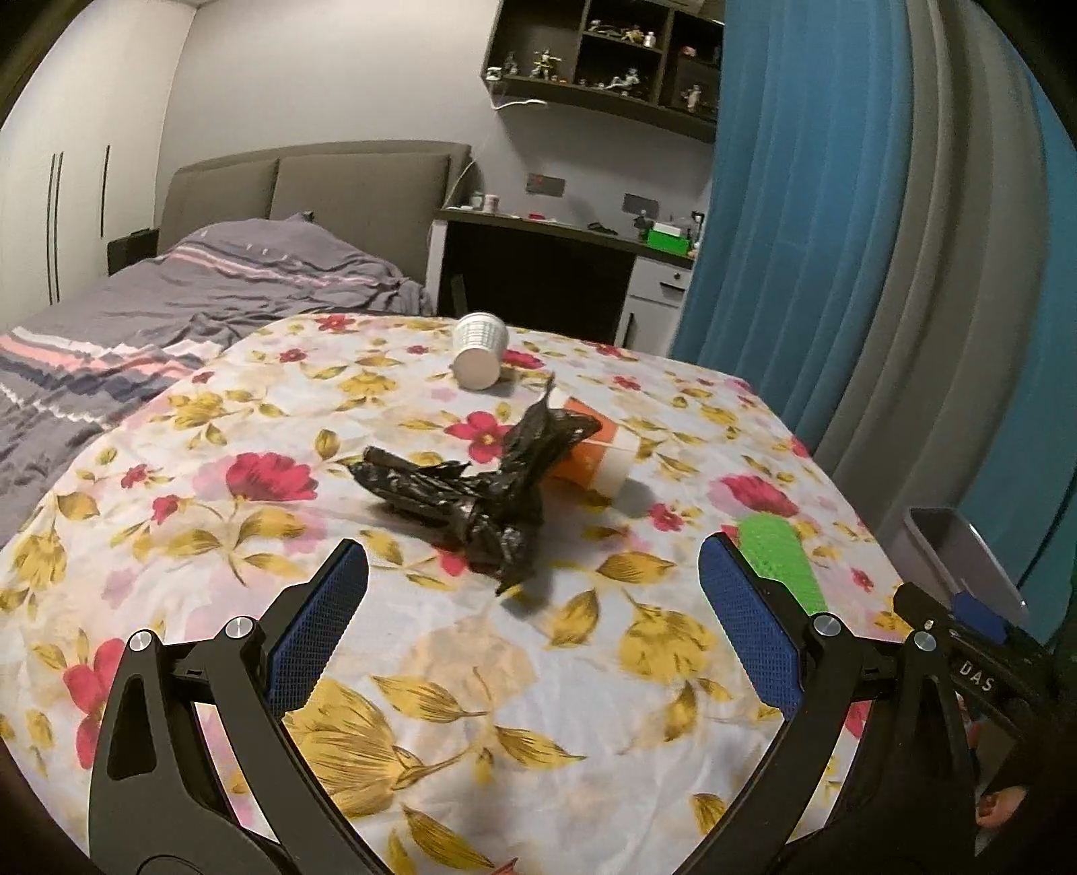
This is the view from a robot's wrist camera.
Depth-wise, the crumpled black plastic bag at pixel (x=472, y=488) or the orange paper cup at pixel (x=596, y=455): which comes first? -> The crumpled black plastic bag is in front.
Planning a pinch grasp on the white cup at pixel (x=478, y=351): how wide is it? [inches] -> Close to 2.3in.
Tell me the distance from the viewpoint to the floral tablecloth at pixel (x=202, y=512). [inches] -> 8.2in or so.
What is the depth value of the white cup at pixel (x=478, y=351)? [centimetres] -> Around 42.1cm.
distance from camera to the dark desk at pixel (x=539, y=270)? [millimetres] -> It's about 1530mm away.
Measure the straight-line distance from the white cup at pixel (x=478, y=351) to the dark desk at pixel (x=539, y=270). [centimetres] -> The distance is about 123.6cm.
